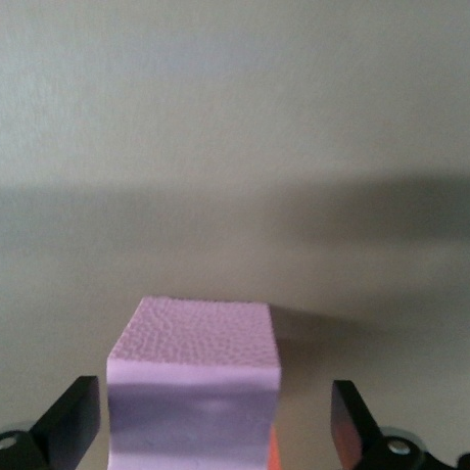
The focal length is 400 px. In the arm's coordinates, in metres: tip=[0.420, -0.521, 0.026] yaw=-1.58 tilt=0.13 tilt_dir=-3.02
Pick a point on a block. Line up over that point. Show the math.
Block: at (193, 372)
Where the gripper would land: (216, 399)
Offset right in the image ≈ -0.005 m
Offset up in the image ≈ 0.031 m
Image right, in the arm's axes = (cos(yaw), sin(yaw)) = (cos(-1.58), sin(-1.58)) = (-0.009, -1.000)
Image up, in the arm's axes = (-sin(yaw), cos(yaw)) = (1.000, -0.009)
Move = offset right × image right + offset up × image up = -0.005 × (-0.009, -1.000) + 0.031 × (1.000, -0.009) = (0.031, 0.005) m
Target = tip + move = (0.420, -0.521) + (0.031, 0.005) = (0.451, -0.516) m
Length of the move = √(0.031² + 0.005²) = 0.031 m
Lined up already (within 0.02 m)? 0.031 ≥ 0.02, so no
